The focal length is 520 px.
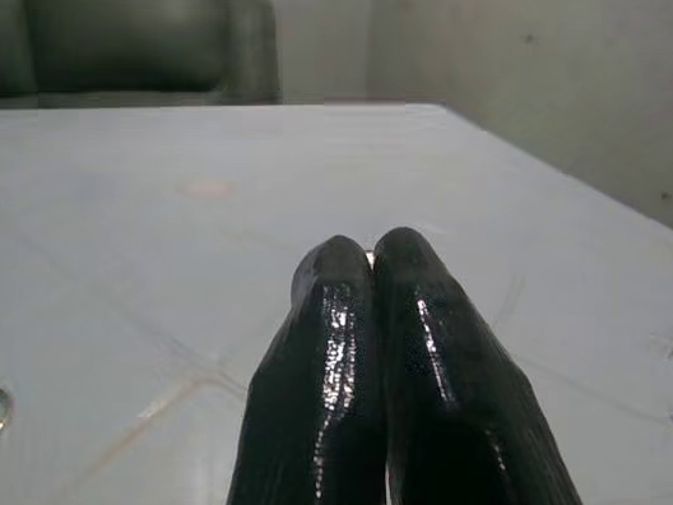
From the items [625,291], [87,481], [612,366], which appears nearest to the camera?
[87,481]

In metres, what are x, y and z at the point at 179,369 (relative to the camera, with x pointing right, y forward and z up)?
(-0.073, 0.239, -0.054)

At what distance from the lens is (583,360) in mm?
266

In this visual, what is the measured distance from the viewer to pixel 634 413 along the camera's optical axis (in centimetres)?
23.5

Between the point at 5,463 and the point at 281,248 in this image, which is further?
the point at 281,248

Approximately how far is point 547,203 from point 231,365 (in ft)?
1.11

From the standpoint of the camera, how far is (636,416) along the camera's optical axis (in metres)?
0.23

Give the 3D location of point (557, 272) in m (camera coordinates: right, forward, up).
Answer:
(0.147, 0.349, -0.013)

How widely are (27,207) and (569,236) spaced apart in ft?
1.41

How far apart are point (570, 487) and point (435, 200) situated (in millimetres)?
403

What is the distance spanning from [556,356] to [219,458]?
0.17m

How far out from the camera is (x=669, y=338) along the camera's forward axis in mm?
288

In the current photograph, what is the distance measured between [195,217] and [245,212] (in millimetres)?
39

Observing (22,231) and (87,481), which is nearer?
(87,481)

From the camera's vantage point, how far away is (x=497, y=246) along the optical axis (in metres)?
0.38

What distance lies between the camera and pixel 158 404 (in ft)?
0.72

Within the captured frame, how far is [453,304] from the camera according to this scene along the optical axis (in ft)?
0.24

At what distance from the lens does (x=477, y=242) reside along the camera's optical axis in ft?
1.26

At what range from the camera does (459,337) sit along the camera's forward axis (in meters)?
0.07

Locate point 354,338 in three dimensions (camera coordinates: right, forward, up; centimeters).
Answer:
(0.2, 6.8, -1.1)

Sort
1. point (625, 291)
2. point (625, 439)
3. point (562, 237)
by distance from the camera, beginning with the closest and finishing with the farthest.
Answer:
1. point (625, 439)
2. point (625, 291)
3. point (562, 237)

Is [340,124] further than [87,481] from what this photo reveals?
Yes

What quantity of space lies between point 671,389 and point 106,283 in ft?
1.00
